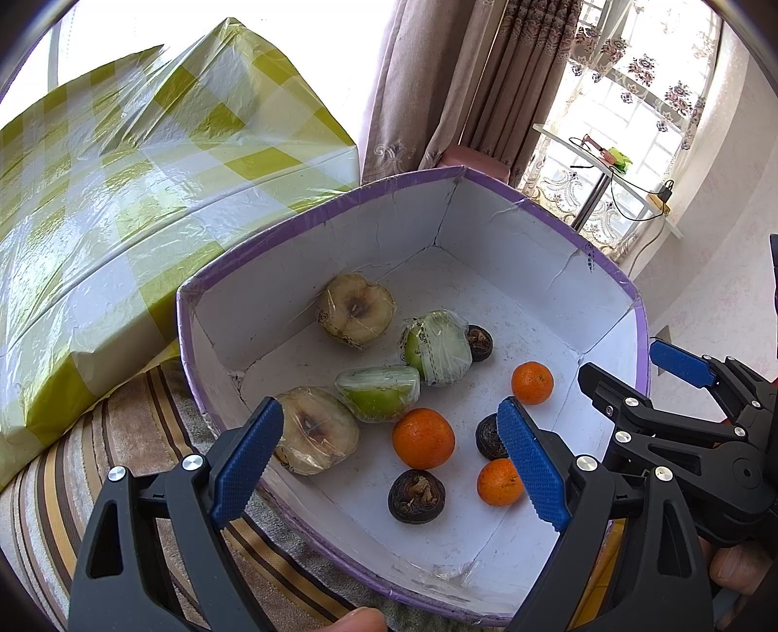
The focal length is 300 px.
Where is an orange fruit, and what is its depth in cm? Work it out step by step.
Location: (422, 437)
Opposite edges: (400, 459), (446, 420)
Size in the image = √((446 - 400)² + (459 - 420)²) = 60 px
Real size ≈ 4.1 cm
Depth = focal length × real size / size in the image = 300 × 4.1 / 60 = 20.5 cm
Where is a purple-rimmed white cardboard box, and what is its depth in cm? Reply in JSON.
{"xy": [450, 237], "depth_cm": 35.5}
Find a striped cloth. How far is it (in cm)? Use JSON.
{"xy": [150, 424], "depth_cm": 11.1}
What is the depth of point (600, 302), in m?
0.267
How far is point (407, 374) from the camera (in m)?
0.204
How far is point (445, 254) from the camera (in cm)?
36.7
